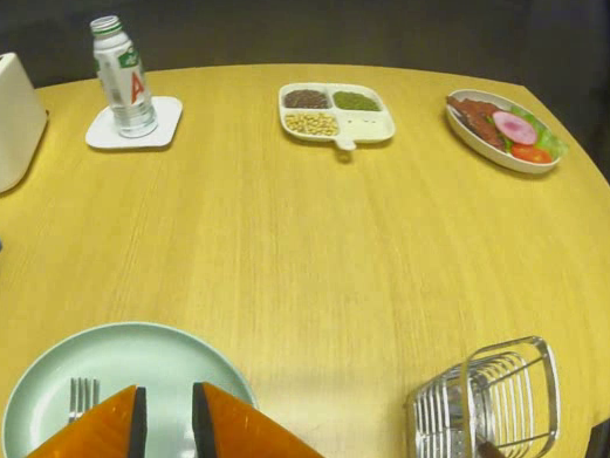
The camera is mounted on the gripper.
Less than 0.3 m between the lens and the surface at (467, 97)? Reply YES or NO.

NO.

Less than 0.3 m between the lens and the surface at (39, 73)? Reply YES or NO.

NO.

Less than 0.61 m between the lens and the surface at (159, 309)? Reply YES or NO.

YES.

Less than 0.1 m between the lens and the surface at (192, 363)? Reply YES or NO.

NO.

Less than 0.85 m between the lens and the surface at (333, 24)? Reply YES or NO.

YES.

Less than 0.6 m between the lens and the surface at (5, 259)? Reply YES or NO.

YES.

